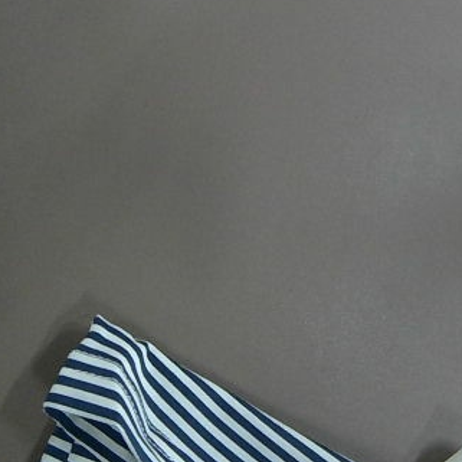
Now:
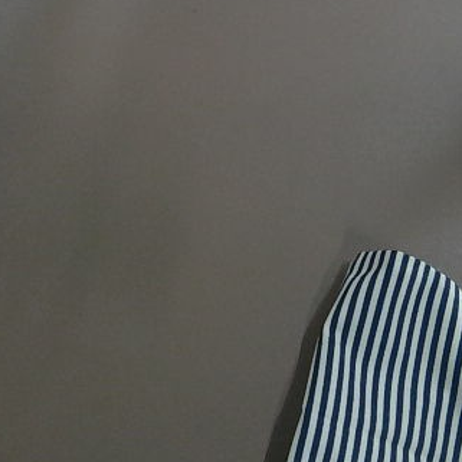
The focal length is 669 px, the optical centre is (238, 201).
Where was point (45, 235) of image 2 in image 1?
[91, 138]
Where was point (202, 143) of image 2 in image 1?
[287, 86]
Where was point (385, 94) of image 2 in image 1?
out of view
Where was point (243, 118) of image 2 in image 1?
[338, 73]
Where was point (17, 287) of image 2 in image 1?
[46, 189]
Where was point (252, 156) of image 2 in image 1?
[337, 118]
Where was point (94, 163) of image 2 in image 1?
[165, 72]
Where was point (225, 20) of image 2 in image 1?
out of view
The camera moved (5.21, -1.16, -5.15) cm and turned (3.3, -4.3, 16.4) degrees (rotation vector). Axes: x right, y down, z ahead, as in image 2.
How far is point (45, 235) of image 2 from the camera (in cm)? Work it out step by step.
Same point in image 1: (91, 138)
Lens distortion: small
With the camera's turn undone = (91, 138) rotated by (-3.3, 4.3, -16.4) degrees = (136, 213)
Parallax in x = 136 - 45 = 91 px
Pixels from centre = 136 - 238 = -102 px
Depth = (focal length * move right - pixels from centre * move ahead) / parallax = (669 * 5.21 - (-102) * (-5.15)) / 91 = (3485.49 - 525.3) / 91 = 2960.19 / 91 = 32.5 cm
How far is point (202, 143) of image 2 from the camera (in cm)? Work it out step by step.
Same point in image 1: (287, 86)
Lens distortion: small
With the camera's turn undone = (287, 86) rotated by (-3.3, 4.3, -16.4) degrees = (307, 108)
Parallax in x = 307 - 202 = 105 px
Pixels from centre = 307 - 238 = 69 px
Depth = (focal length * move right - pixels from centre * move ahead) / parallax = (669 * 5.21 - 69 * (-5.15)) / 105 = (3485.49 - (-355.35)) / 105 = 3840.84 / 105 = 36.6 cm
